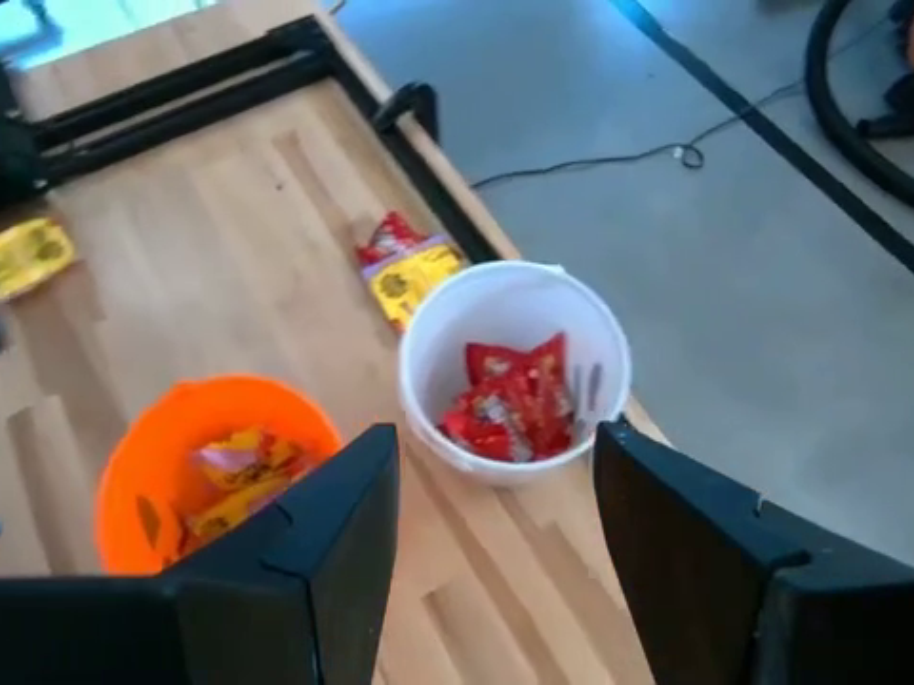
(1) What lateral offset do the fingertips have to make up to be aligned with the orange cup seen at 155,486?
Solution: 20.4 centimeters to the left
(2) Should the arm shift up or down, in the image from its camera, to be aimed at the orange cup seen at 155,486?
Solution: down
